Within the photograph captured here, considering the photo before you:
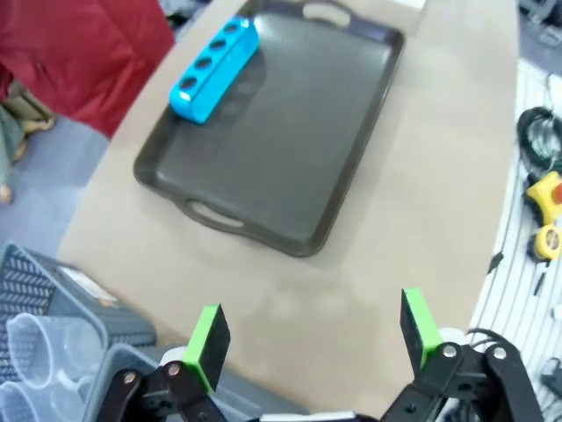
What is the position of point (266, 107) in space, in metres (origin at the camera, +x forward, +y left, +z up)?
(0.442, 0.024, 0.156)

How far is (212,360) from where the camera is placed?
0.376 ft

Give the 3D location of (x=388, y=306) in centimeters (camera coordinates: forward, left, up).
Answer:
(36.5, -12.8, -11.0)

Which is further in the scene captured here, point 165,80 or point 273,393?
point 165,80

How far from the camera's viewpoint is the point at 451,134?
40.8 centimetres

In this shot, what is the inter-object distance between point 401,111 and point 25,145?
2386 millimetres

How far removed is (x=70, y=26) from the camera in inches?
14.64

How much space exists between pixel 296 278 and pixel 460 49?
471 mm

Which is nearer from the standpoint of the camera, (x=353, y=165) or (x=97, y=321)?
(x=97, y=321)

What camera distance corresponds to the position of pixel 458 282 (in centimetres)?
36.0

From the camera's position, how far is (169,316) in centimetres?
39.1

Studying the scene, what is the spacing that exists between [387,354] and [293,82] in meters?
0.397

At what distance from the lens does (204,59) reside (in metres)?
0.413

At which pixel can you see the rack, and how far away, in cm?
(216, 68), 41.3 cm

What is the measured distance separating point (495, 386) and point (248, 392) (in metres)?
0.293

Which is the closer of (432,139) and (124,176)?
(432,139)

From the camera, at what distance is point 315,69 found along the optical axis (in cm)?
45.1

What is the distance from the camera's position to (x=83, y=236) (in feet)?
1.424

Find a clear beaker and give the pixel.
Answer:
(42,338)
